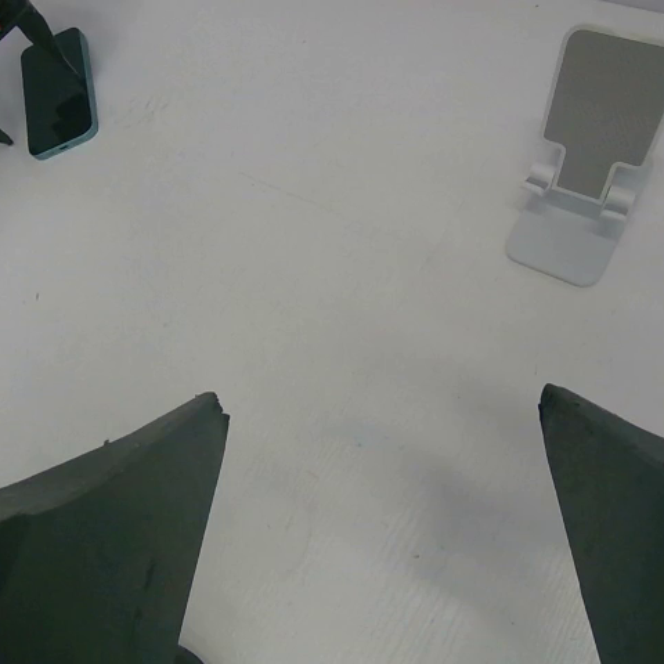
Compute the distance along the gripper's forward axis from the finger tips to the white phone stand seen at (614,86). 20.7 cm
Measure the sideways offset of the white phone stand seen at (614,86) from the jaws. right: 12.3 cm
